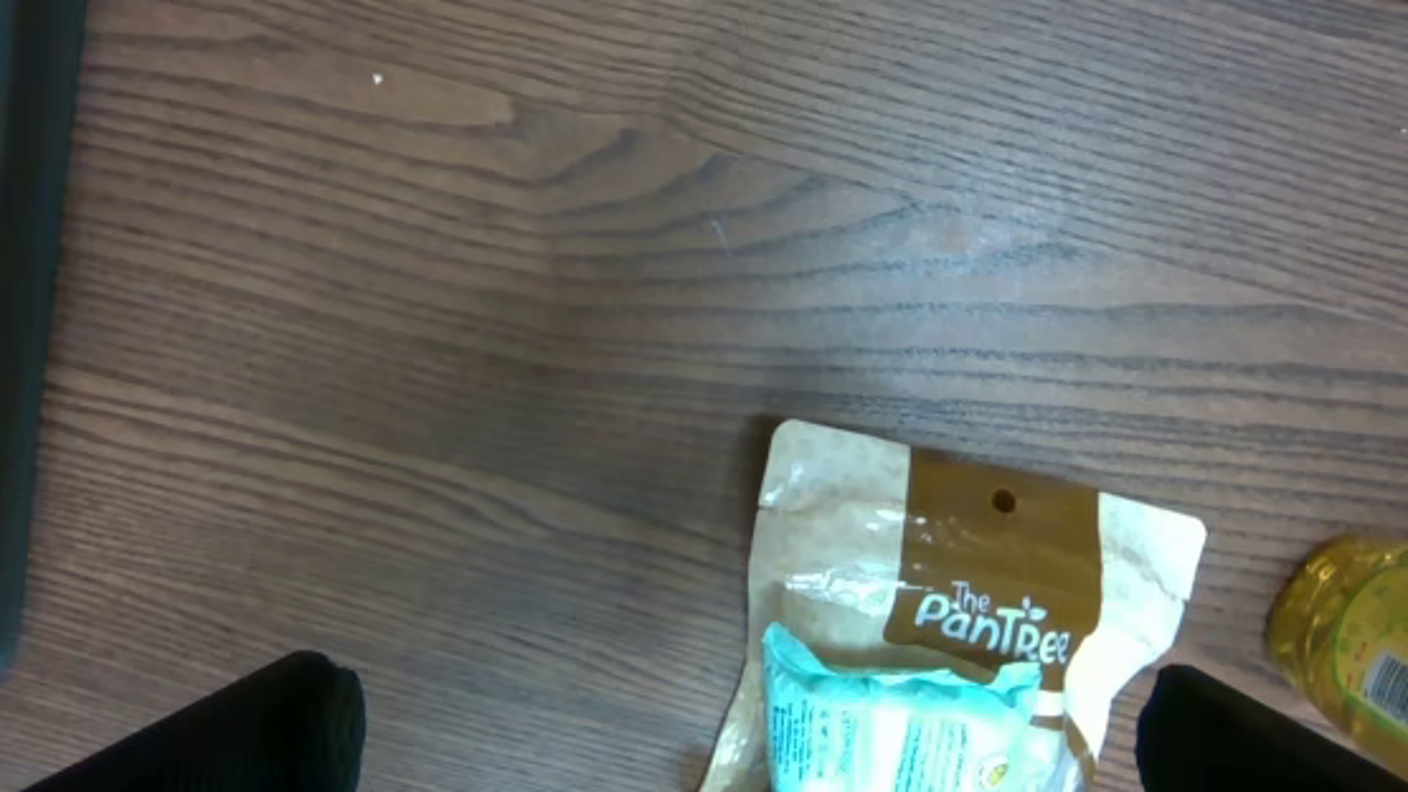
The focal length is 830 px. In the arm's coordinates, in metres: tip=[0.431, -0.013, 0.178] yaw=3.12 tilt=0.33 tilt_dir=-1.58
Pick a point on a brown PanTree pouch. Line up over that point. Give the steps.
Brown PanTree pouch: at (937, 562)
Spot straight below the gripper: (739, 445)
Offset right in the picture ≈ 0.059 m
Offset up in the picture ≈ -0.028 m
Picture right, in the arm's axes = (cos(yaw), sin(yaw)) = (cos(3.12), sin(3.12)) = (-1.000, 0.022)
Picture up, in the arm's axes = (-sin(yaw), cos(yaw)) = (-0.022, -1.000)
Move = offset right × picture right + offset up × picture up = 0.059 × (-1.000, 0.022) + (-0.028) × (-0.022, -1.000) = (-0.058, 0.029) m
Target = tip + move = (0.431, -0.013) + (-0.058, 0.029) = (0.373, 0.016) m
Distance to move = √((-0.058)² + 0.029²) = 0.065 m
Already lined up (within 0.02 m)? 0.065 ≥ 0.02, so no
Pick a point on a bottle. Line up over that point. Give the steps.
Bottle: at (1406, 633)
Spot straight below the gripper: (739, 445)
Offset right in the picture ≈ 0.190 m
Offset up in the picture ≈ -0.044 m
Picture right, in the arm's axes = (cos(yaw), sin(yaw)) = (cos(3.12), sin(3.12)) = (-1.000, 0.022)
Picture up, in the arm's axes = (-sin(yaw), cos(yaw)) = (-0.022, -1.000)
Move = offset right × picture right + offset up × picture up = 0.190 × (-1.000, 0.022) + (-0.044) × (-0.022, -1.000) = (-0.189, 0.048) m
Target = tip + move = (0.431, -0.013) + (-0.189, 0.048) = (0.242, 0.035) m
Distance to move = √((-0.189)² + 0.048²) = 0.195 m
Already lined up (within 0.02 m)? 0.195 ≥ 0.02, so no
